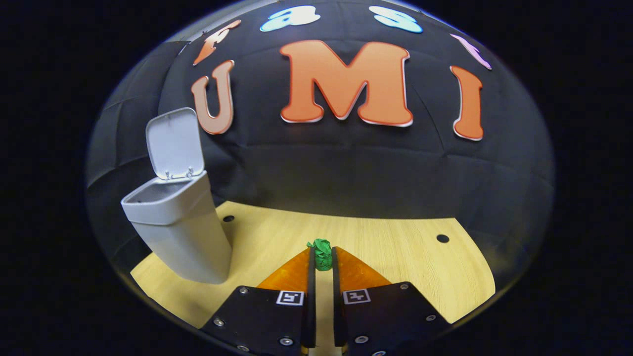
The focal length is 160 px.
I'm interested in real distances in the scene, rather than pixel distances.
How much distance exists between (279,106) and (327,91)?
151 millimetres

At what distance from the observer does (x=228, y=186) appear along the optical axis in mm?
643

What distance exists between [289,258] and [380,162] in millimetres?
414

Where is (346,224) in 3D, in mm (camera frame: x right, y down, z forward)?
(109, 175, 555)

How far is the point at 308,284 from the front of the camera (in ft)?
0.27

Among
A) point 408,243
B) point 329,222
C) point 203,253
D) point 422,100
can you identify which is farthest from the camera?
point 329,222

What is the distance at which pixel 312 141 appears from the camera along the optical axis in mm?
452

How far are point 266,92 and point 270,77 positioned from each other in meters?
0.06

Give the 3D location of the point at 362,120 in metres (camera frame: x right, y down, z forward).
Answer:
(0.124, -0.189, 0.384)

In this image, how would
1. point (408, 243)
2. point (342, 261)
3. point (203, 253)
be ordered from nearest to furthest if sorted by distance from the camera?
1. point (342, 261)
2. point (203, 253)
3. point (408, 243)

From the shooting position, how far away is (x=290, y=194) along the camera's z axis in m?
0.59

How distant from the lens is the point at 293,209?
2.081 feet

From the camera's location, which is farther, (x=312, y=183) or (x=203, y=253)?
(x=312, y=183)

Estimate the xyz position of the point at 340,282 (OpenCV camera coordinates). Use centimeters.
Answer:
(1.6, 7.5, 8.3)

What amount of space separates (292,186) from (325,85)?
394mm

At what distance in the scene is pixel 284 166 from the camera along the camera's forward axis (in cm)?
52.2

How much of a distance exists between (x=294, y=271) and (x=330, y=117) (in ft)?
1.35

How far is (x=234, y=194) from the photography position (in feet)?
2.18

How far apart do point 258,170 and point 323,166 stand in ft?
0.79

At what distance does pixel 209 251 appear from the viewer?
0.27 meters

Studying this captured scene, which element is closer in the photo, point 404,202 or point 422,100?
point 422,100

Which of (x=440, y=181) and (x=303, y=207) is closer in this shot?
(x=440, y=181)

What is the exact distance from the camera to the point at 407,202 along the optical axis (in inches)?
19.66
